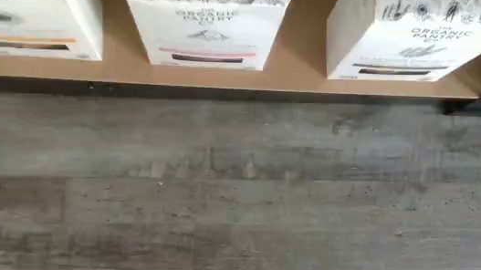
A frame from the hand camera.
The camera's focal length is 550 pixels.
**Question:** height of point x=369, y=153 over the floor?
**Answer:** ~0 millimeters

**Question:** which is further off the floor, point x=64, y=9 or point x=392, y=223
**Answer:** point x=64, y=9

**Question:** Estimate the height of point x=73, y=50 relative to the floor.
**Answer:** ~102 millimeters

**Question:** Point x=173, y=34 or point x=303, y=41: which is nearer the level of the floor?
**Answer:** point x=303, y=41

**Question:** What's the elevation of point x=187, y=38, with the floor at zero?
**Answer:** ~171 millimeters

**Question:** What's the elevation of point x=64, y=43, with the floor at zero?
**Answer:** ~120 millimeters

